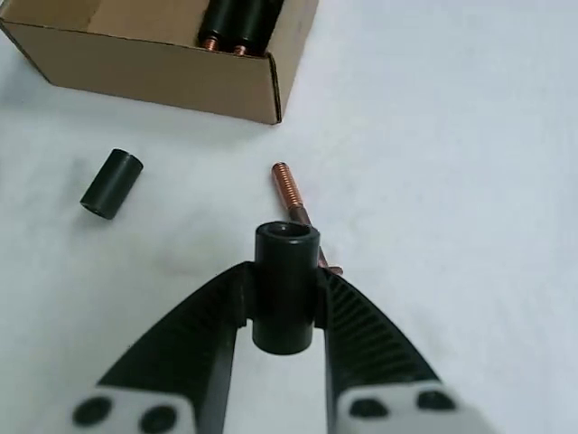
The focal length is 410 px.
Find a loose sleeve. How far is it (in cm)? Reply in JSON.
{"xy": [112, 183], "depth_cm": 21.0}
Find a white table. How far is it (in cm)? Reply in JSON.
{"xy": [470, 136], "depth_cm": 22.9}
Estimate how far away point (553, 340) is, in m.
0.186
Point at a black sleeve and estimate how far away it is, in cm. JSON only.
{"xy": [285, 270], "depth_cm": 12.3}
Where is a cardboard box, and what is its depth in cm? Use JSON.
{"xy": [163, 76], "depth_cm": 22.1}
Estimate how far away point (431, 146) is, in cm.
22.8
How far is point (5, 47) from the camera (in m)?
0.271
